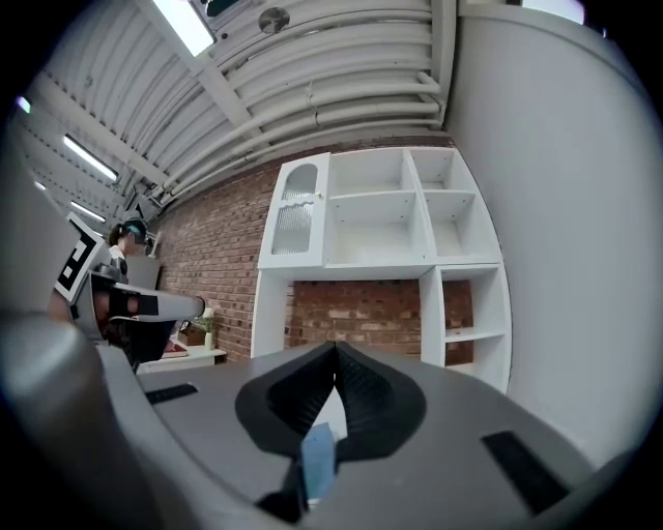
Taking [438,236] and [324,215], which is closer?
[324,215]

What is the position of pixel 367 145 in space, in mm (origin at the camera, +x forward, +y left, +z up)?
(1136, -281, 1037)

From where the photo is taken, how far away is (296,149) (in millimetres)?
1303

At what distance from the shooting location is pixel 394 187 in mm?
872

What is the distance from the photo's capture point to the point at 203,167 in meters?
1.301

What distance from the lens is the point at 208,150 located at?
1098mm

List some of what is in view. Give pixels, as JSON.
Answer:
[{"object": "book", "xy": [319, 455]}]

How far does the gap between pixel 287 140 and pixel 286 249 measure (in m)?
1.282

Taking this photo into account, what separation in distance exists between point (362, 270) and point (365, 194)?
0.329 m

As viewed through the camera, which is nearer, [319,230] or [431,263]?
[431,263]

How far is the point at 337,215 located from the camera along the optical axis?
2.531 feet

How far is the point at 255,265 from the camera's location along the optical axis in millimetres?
1035

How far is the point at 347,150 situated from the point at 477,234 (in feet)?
3.865

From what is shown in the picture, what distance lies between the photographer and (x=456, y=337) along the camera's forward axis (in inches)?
15.85

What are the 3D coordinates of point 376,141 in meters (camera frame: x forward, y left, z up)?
(1.132, -0.367, 1.091)

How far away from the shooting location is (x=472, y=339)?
383 mm

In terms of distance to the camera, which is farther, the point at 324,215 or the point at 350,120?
the point at 350,120

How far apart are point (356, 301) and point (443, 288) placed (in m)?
0.464
